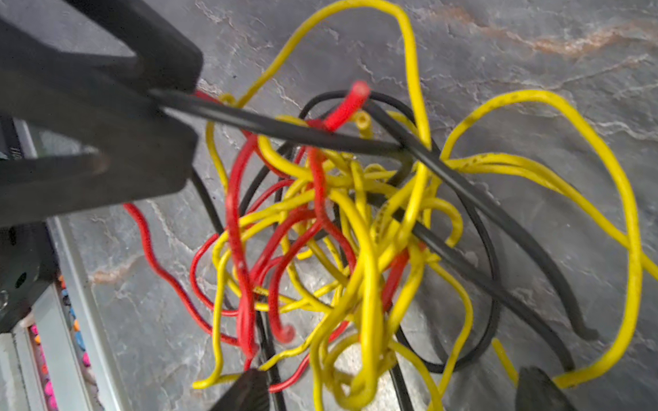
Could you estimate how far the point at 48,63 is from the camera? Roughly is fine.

about 7 cm

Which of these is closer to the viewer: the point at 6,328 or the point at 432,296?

the point at 432,296

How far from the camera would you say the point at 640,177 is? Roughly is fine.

about 12 cm

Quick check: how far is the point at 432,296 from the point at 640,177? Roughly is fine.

about 9 cm

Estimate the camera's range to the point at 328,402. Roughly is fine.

about 17 cm

